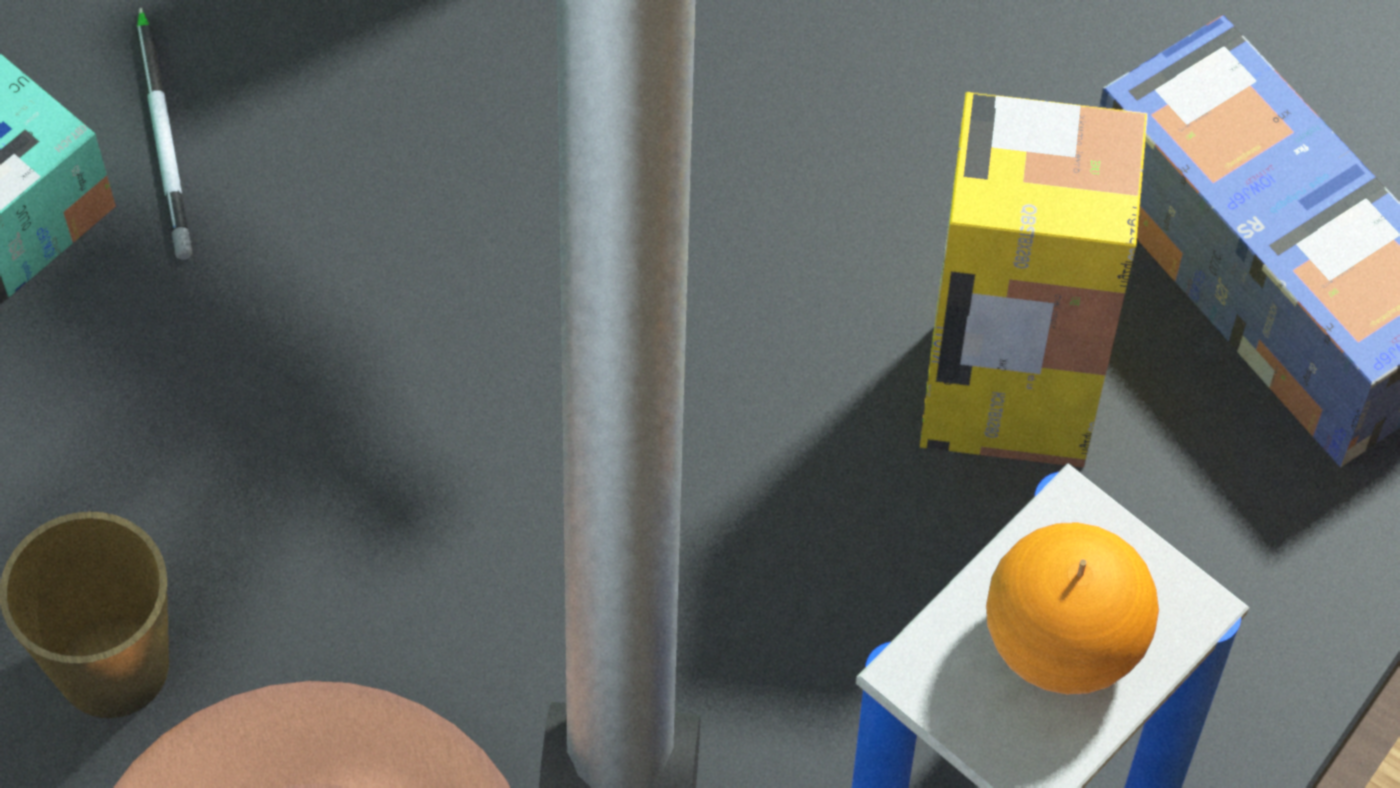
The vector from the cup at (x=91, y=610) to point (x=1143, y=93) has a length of 1.7 feet.
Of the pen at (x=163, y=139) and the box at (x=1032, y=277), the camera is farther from the pen.
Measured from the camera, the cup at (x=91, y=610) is 4.8 feet away.
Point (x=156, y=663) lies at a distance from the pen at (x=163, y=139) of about 0.9 feet.
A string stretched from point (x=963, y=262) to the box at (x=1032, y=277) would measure 0.1 feet.
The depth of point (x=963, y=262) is 4.5 feet.
